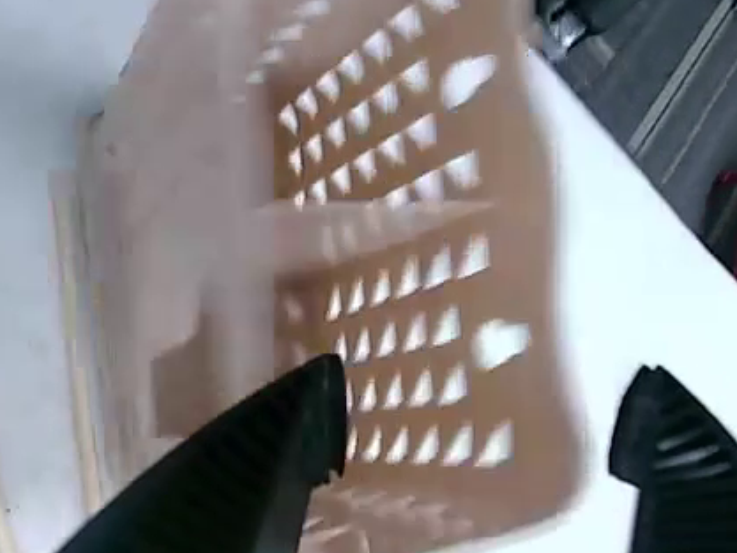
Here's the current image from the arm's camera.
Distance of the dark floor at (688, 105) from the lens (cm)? Roughly 133.3 cm.
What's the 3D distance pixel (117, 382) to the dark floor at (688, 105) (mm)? Somewhere around 1270 mm.
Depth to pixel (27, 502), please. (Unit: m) That's 0.261 m.
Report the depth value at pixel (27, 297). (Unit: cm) Close to 27.2 cm.
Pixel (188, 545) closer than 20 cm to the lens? Yes
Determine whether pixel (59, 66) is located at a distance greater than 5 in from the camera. Yes
